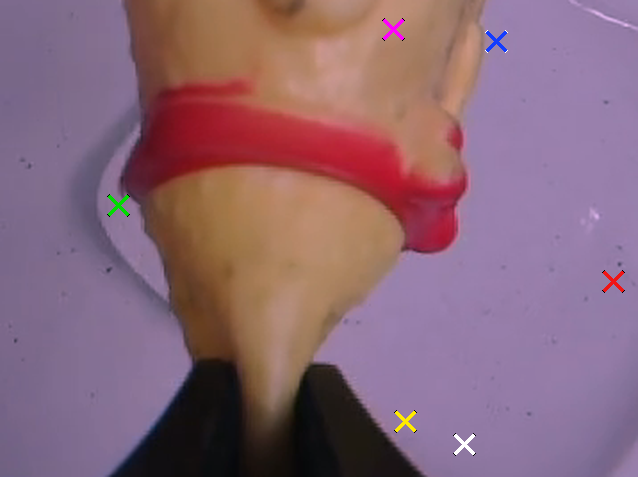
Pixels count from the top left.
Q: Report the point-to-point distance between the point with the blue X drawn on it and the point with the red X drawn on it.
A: 12.5 cm.
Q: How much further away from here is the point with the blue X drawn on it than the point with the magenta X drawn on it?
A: 30.4 cm.
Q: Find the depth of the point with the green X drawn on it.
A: 37.7 cm.
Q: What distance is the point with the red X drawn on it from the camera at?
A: 37.8 cm.
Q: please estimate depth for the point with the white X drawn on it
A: 34.9 cm.
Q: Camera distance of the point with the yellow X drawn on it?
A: 35.1 cm.
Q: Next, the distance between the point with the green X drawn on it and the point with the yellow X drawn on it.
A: 15.1 cm.
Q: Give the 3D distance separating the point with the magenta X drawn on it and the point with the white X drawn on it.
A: 26.1 cm.
